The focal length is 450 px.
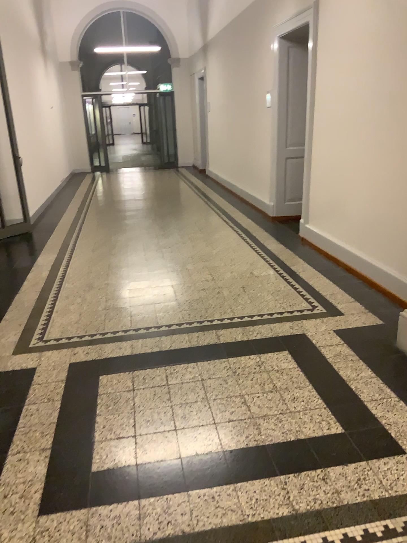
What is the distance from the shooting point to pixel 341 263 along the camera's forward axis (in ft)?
14.7

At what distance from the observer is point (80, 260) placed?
4879mm

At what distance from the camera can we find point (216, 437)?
219 cm

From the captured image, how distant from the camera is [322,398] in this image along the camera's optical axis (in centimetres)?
243

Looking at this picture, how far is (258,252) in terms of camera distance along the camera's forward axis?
16.1 ft

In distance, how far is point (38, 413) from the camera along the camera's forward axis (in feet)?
7.89

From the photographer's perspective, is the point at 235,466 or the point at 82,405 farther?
the point at 82,405

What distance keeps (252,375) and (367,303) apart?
1.37 m

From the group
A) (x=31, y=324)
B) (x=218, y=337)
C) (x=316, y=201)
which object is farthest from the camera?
(x=316, y=201)

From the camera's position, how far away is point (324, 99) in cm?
452

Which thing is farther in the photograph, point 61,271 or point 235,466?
point 61,271

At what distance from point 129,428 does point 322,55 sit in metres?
3.96

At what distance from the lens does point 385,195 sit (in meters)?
3.63

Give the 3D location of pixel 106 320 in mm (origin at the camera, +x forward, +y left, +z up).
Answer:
(3494, 749, -424)

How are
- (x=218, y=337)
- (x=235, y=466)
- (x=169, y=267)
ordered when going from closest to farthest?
(x=235, y=466) < (x=218, y=337) < (x=169, y=267)

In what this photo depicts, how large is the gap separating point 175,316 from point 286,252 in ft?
6.04

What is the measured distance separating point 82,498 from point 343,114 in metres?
3.87

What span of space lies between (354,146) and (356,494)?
3134 mm

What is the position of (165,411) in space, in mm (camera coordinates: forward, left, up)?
(2391, 198, -774)

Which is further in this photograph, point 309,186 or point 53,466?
point 309,186

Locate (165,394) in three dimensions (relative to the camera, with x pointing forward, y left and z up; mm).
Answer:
(2537, 210, -725)

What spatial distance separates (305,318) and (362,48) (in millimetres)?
2368

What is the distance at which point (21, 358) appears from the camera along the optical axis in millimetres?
2988
